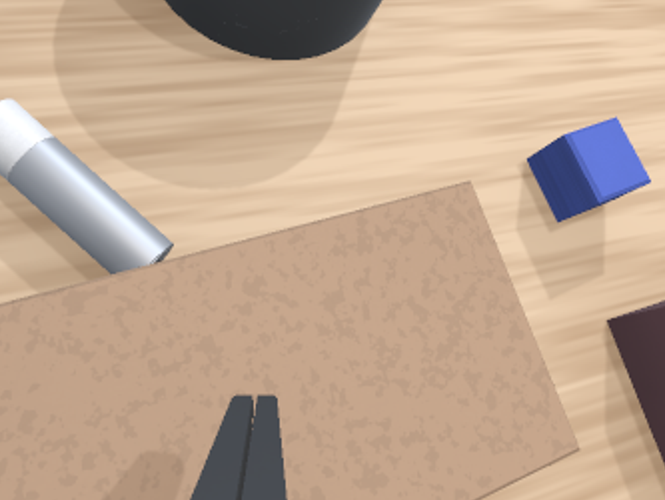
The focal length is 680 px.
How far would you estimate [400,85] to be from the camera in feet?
0.85

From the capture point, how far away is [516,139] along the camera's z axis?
0.887 feet

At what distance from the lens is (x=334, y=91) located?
249 millimetres

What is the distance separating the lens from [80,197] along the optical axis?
0.19 m

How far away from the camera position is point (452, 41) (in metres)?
0.27

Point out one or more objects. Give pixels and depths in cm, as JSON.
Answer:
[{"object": "box", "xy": [114, 417], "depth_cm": 13.0}, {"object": "block", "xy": [588, 169], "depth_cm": 24.2}, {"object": "battery", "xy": [64, 189], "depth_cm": 19.3}]

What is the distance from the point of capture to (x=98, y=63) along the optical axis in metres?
0.22

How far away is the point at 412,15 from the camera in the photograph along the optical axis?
0.27 metres
